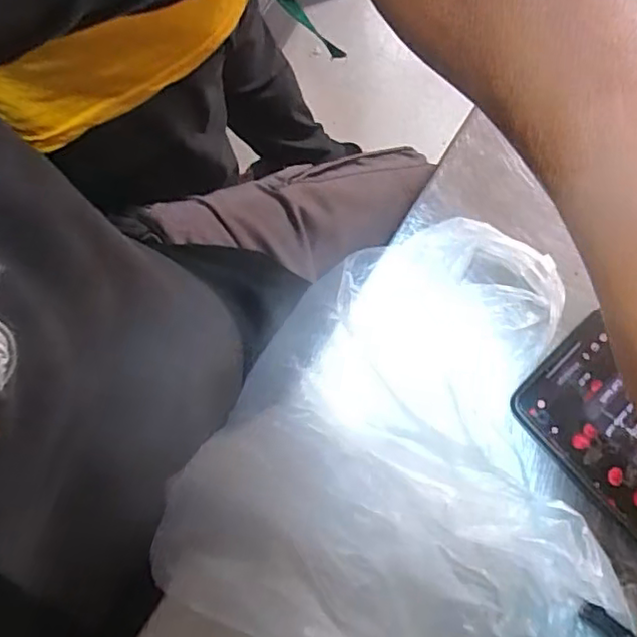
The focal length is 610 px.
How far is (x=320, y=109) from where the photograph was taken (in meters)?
1.22

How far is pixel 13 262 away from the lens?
23.4 centimetres

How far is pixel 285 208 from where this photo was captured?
56.4 centimetres

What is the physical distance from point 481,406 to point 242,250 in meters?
0.29

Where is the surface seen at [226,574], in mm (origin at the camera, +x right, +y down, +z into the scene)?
(-34, 103, 302)

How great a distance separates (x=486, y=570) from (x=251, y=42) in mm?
609

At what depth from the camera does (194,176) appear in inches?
22.04

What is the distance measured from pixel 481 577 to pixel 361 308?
0.14m

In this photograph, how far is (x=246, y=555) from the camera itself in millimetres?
298

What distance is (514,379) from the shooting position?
32.3 centimetres

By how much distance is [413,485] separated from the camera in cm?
29.7

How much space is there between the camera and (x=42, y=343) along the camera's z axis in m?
0.25

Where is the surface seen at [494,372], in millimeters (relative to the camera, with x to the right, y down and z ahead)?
(94, 26, 322)

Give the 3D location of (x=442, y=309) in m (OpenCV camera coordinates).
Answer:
(0.069, -0.007, 0.332)

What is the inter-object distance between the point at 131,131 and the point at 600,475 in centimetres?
38.3

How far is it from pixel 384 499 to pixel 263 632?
0.245 ft

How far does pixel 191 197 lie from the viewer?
0.58 meters
